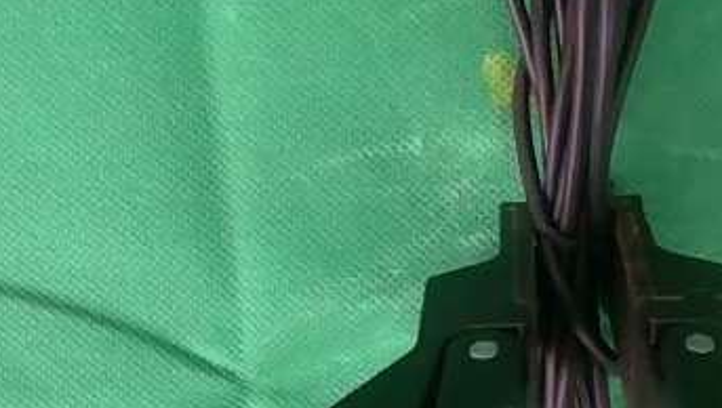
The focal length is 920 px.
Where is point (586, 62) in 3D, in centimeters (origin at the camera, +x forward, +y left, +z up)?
(13.9, -3.5, 2.2)

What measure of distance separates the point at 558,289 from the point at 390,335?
0.138ft

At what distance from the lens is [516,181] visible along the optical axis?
0.168m

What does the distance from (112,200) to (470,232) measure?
2.62 inches

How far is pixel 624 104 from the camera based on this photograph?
16.1cm

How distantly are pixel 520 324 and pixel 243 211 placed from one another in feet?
0.243

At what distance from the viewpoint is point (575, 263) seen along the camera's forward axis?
14.8 cm

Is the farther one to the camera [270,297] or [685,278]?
[270,297]

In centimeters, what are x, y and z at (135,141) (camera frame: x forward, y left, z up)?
(17.7, 4.0, 1.1)

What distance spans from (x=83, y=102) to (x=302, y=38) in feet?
0.136

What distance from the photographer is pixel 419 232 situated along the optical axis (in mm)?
173

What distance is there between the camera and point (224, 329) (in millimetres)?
182

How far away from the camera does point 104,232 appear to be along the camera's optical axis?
0.181 m

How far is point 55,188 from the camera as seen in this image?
0.593 ft

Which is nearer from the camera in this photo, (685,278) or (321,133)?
(685,278)

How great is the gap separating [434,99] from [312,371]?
0.058 m

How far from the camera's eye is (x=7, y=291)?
0.612 ft

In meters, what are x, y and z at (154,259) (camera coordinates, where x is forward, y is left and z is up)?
(0.181, 0.038, -0.011)

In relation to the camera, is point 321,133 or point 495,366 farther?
point 321,133

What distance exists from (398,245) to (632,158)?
0.046 m

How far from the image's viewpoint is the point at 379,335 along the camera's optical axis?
0.583 ft
